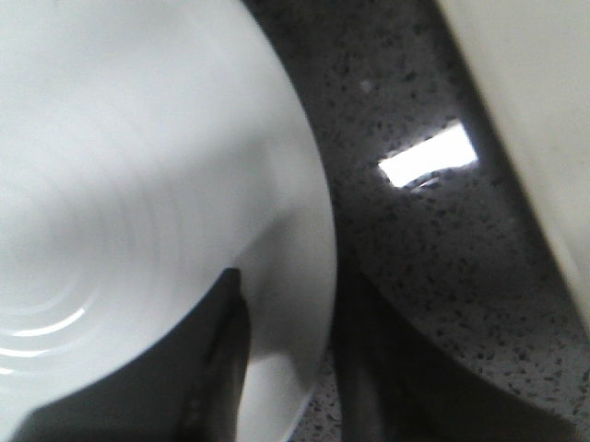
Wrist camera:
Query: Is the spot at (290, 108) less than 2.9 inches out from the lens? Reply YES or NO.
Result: NO
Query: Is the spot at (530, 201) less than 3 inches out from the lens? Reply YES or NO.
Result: NO
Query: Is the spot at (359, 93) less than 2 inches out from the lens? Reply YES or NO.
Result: NO
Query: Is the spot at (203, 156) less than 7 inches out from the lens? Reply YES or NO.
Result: YES
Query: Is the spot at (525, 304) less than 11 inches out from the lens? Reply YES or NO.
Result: YES
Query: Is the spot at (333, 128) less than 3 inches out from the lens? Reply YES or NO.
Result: NO
